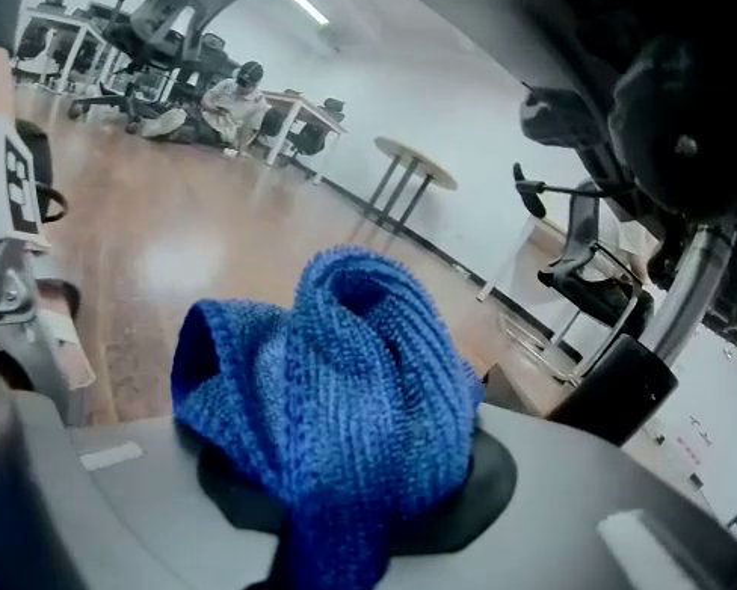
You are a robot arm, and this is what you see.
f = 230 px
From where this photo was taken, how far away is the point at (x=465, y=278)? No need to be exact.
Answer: Roughly 88in
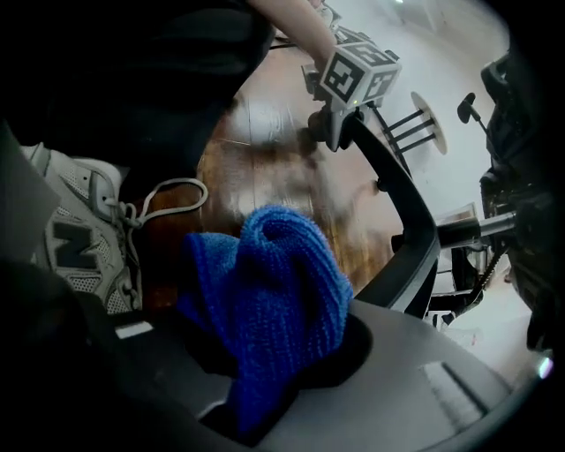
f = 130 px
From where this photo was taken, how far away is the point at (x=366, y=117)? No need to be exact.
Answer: Roughly 8in
